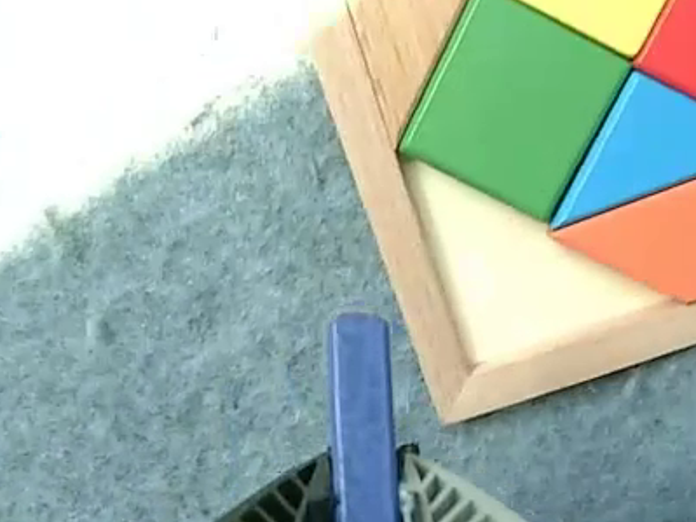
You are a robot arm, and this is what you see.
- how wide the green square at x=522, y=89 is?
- 3.5 centimetres
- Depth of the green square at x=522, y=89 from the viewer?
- 16.1 centimetres
